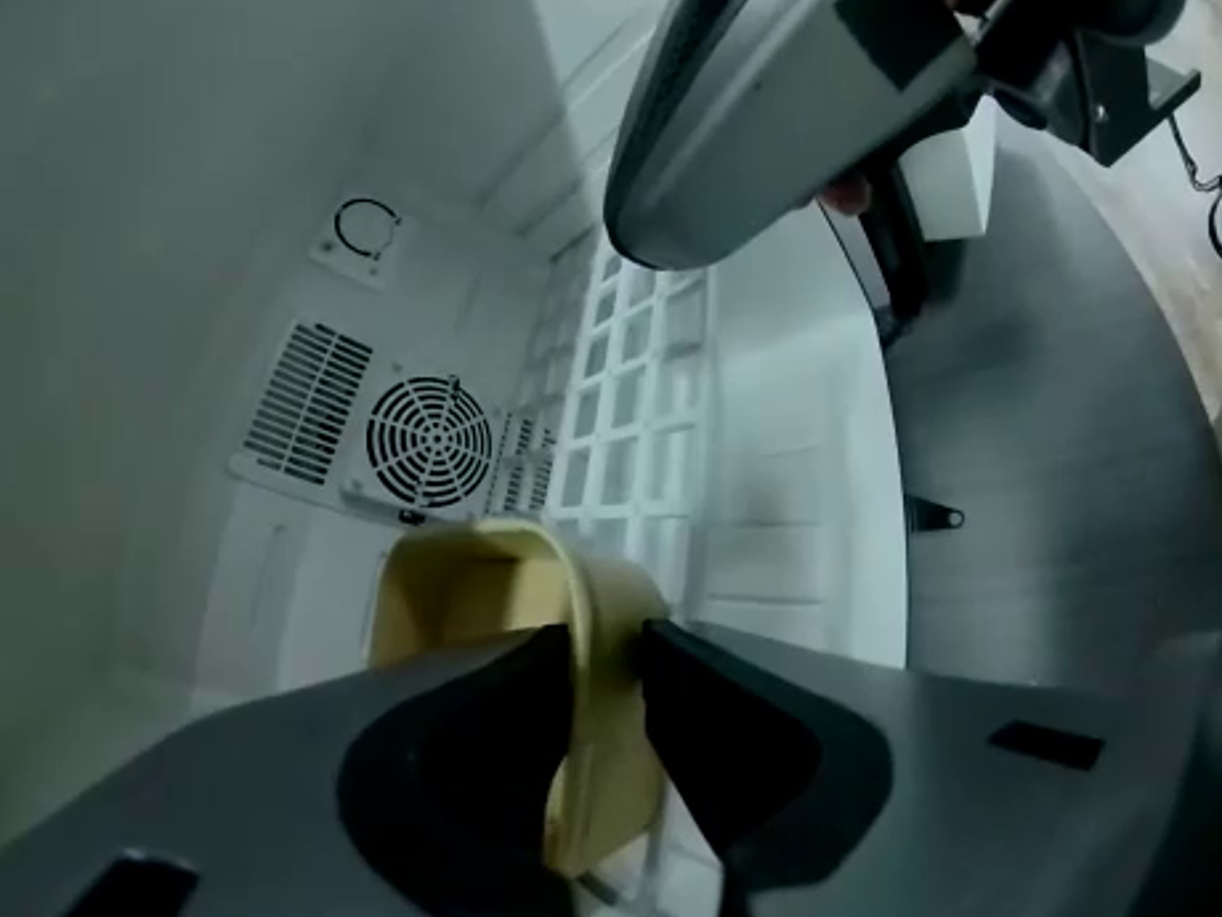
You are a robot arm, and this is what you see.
the round fan grille how wide
Report lengths in cm. Number only.
7.8
